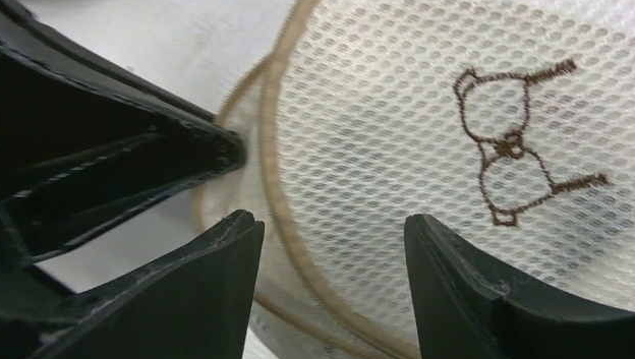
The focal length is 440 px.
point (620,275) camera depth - 13 cm
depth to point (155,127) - 15 cm
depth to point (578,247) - 14 cm
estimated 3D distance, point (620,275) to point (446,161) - 6 cm
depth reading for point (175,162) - 16 cm
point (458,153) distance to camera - 14 cm
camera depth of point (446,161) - 15 cm
